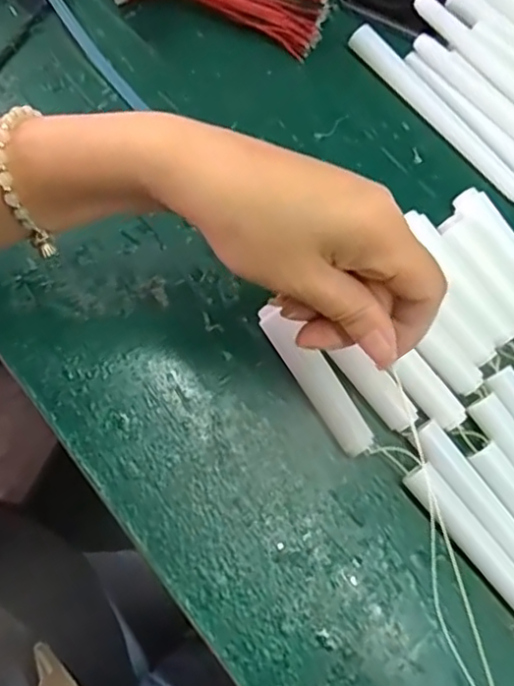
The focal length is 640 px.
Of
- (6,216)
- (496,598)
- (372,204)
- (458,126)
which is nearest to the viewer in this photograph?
(372,204)

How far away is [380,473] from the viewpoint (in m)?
0.346

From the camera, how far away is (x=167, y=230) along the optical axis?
370mm

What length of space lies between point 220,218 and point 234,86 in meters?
0.204

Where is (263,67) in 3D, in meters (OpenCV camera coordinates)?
(0.004, -0.181, 0.410)

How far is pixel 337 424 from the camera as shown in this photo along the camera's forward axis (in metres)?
0.342

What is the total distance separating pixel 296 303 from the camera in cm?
28.0

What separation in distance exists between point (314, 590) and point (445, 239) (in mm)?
201

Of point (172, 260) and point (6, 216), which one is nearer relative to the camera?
point (6, 216)

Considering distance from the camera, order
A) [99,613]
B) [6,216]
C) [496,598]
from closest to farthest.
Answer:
[6,216] < [496,598] < [99,613]

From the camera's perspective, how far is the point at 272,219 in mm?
236

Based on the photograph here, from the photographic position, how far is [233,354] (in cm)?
35.5

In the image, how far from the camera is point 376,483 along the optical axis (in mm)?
344

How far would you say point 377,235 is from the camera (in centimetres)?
23.7

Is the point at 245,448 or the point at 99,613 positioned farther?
the point at 99,613

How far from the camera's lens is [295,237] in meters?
0.239

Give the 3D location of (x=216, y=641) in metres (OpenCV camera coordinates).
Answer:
(-0.020, 0.139, 0.313)

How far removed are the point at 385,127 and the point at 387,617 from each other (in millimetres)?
281

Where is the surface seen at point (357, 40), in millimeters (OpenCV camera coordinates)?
(64, -195, 406)

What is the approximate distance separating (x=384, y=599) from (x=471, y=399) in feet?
0.361

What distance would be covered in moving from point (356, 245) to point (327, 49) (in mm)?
235

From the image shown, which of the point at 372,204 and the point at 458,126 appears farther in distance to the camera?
the point at 458,126

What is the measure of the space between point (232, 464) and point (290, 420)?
3.9cm
